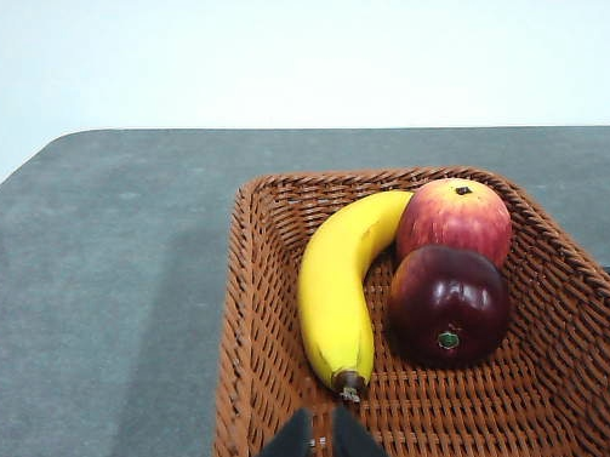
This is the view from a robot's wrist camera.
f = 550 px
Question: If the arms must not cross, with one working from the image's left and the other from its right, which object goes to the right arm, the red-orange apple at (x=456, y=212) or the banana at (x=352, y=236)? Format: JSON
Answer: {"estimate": "the red-orange apple"}

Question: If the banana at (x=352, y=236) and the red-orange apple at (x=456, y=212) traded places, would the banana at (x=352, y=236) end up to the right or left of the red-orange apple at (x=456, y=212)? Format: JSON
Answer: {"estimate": "right"}

